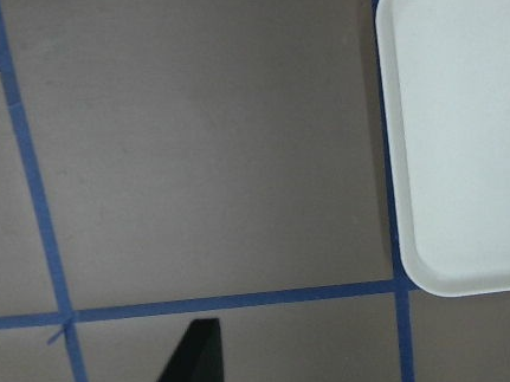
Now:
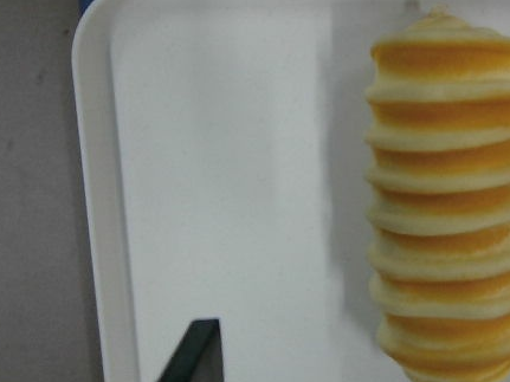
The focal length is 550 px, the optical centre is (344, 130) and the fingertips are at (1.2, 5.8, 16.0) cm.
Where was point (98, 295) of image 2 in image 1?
[394, 177]
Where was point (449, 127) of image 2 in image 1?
out of view
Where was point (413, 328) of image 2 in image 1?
out of view
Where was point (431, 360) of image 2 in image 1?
out of view
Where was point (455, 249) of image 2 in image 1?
out of view
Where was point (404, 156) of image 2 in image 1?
out of view
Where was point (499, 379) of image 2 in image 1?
out of view
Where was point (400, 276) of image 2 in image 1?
out of view
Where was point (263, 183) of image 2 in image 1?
[493, 94]
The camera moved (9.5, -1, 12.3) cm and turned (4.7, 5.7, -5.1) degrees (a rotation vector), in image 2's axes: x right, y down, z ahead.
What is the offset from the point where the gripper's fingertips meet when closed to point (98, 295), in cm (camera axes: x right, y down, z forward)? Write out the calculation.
Match in image 1: (394, 177)
Lens distortion: small
With the camera's turn undone = (394, 177) rotated by (-4.7, -5.7, 5.1) degrees = (333, 224)
Parallax in x = 333 − 98 = 235 px
Pixels from centre = 333 − 344 = -11 px
Depth = (focal length × move right − pixels from centre × move ahead) / parallax = (550 × 9.5 − (-11) × 12.3) / 235 = (5225 − (-135.3)) / 235 = 5360.3 / 235 = 22.8 cm
Right of the camera = (x − centre x) × depth / focal length = (98 − 344) × 22.8 / 550 = -10.2 cm
Down from the camera = (y − centre y) × depth / focal length = (295 − 130) × 22.8 / 550 = 6.8 cm
From the fingertips = (right, down, depth) − fingertips = (-10.2, 6.8, 22.8) − (1.2, 5.8, 16.0) = (-11.4, 1.0, 6.8) cm
If I closed now, would that point be between the fingertips? no
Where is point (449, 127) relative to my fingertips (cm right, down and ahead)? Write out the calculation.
Match in image 1: out of view, so can't triangulate
Depth by eye ≈ 19.7 cm
Right of the camera = (x − centre x) × depth / focal length = (449 − 344) × 19.7 / 550 = 3.8 cm
Down from the camera = (y − centre y) × depth / focal length = (127 − 130) × 19.7 / 550 = -0.1 cm
From the fingertips = (right, down, depth) − fingertips = (3.8, -0.1, 19.7) − (1.2, 5.8, 16.0) = (2.6, -5.9, 3.7) cm
If I closed now, would that point be between the fingertips? no
